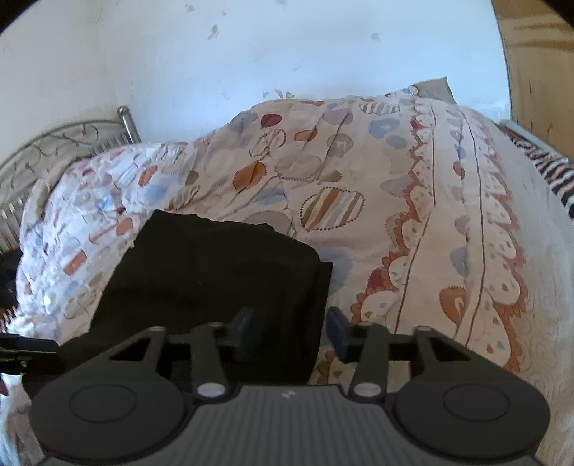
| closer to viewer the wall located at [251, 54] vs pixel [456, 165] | pixel [456, 165] |
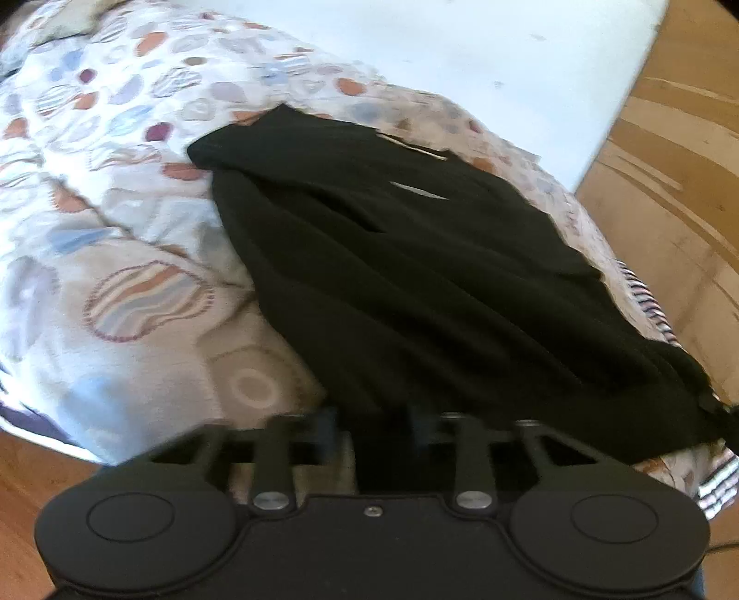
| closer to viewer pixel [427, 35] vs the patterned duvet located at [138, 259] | patterned duvet located at [138, 259] |
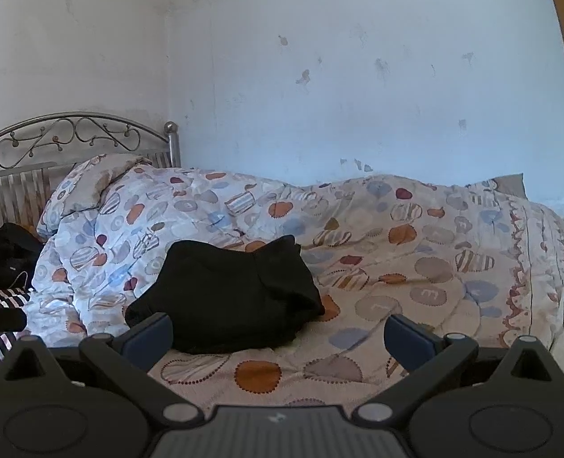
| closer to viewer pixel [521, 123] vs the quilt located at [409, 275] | quilt located at [409, 275] |
